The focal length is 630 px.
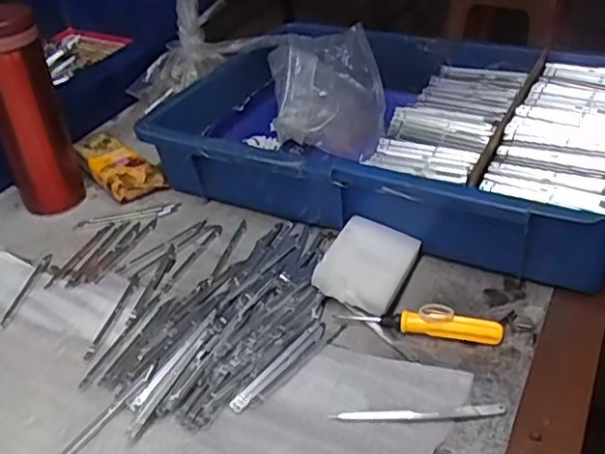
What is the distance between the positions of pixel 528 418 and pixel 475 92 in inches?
13.22

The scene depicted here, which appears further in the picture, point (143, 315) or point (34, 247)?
point (34, 247)

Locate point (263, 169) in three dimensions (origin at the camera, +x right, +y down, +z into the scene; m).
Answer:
(-0.032, -0.047, 0.516)

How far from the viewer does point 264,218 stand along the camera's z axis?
1.863 feet

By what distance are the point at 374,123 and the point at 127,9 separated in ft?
1.511

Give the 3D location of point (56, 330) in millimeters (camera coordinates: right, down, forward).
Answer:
(-185, 78, 473)

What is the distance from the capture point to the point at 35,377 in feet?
1.427

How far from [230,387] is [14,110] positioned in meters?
0.309

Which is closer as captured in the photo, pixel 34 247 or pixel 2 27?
pixel 2 27

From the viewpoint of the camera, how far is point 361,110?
633 mm

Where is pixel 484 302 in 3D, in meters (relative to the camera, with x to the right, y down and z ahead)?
(0.135, 0.056, 0.466)

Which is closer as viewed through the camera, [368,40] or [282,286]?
[282,286]

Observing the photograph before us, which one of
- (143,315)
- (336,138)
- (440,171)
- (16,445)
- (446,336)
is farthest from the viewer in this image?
(336,138)

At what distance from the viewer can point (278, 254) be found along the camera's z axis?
0.521 meters

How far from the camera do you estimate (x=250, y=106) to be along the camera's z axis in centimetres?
68.4

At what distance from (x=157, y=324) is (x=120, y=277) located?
7.2 centimetres

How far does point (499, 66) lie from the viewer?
0.632 meters

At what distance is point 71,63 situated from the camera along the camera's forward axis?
2.287ft

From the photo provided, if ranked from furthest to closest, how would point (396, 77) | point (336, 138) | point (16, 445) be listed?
point (396, 77) → point (336, 138) → point (16, 445)

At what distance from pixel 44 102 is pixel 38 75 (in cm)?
2.8

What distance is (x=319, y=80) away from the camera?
60.8 cm

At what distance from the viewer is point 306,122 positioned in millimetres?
610

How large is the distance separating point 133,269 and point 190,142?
11.7 cm
